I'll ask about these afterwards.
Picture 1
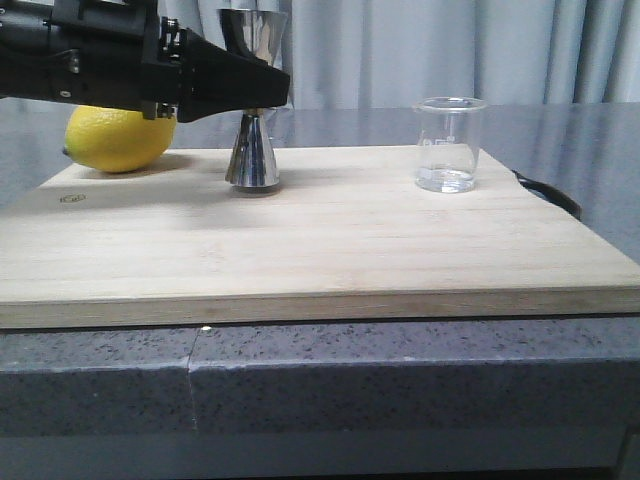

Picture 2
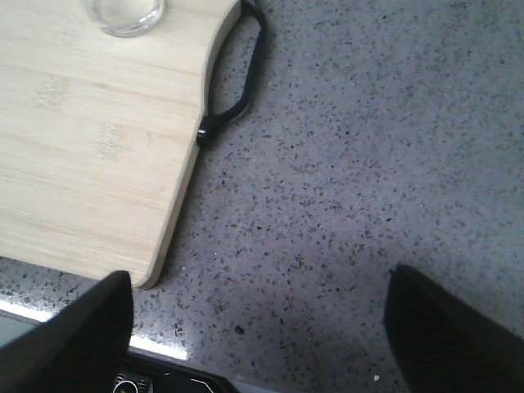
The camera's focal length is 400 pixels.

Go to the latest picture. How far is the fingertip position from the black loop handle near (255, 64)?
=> 0.158 m
